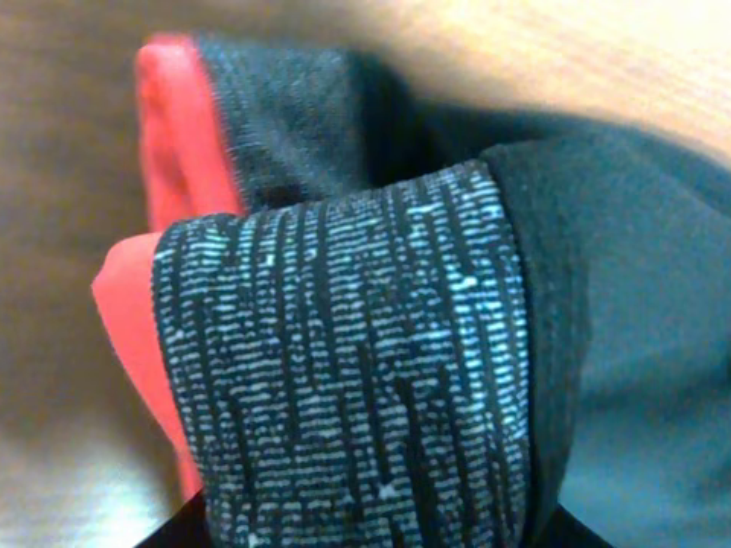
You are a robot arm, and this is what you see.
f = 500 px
Measured in 3D, the distance from pixel [497, 458] to pixel [25, 22] is 12.8 cm.
The real-world distance between pixel [556, 63] and pixel [12, 117] is approximately 16.2 cm.
Pixel [357, 395] has a depth from the camera of 6.1 cm.
The distance from the camera to pixel [12, 117] comes out to 10.6 cm.
In this image, pixel [25, 22] is behind pixel [248, 375] by roughly 4.5 cm.
Of the two, pixel [201, 372] and pixel [556, 63], the one nearest the camera is pixel [201, 372].
Pixel [497, 458] is at a depth of 6.1 cm.
